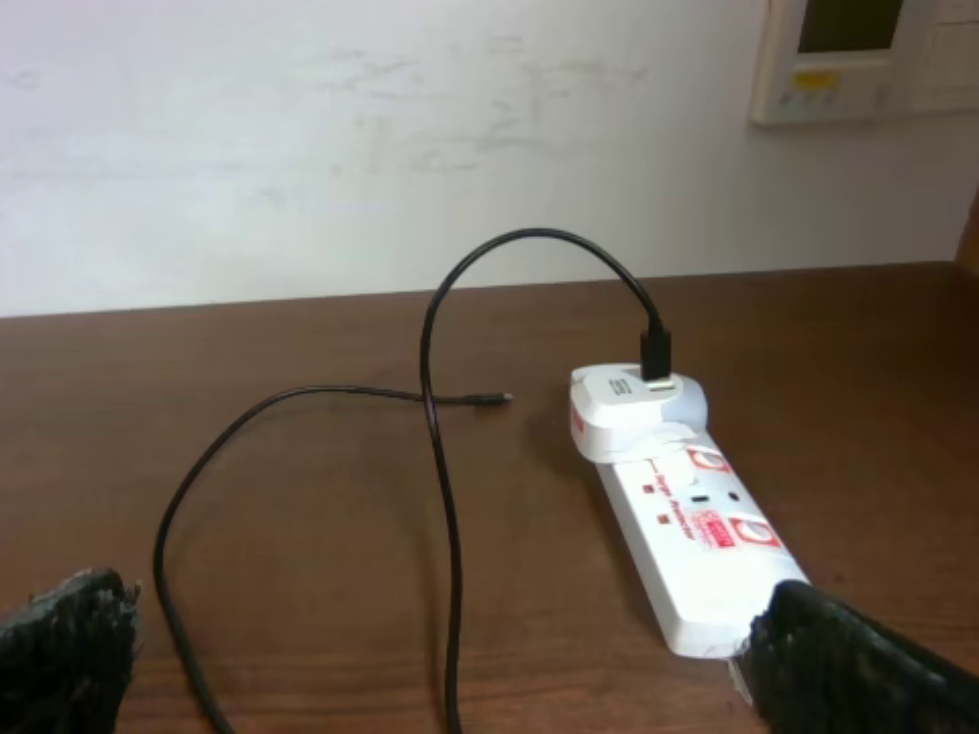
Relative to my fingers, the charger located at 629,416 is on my right.
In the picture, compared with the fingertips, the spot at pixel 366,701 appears lower.
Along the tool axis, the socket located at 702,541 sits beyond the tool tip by 0.169 m.
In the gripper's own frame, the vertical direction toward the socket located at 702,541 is down.
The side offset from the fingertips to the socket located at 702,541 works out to 0.113 m right.
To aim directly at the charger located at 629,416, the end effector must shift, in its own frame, down.
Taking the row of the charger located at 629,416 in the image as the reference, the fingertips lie below it.
